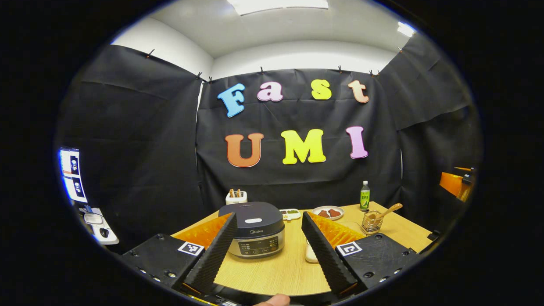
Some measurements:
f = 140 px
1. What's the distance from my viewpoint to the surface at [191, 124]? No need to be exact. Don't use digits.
One hundred thirteen centimetres.
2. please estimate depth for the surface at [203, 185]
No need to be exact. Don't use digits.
One hundred fourteen centimetres.
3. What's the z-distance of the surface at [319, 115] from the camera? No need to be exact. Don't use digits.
One hundred eleven centimetres.
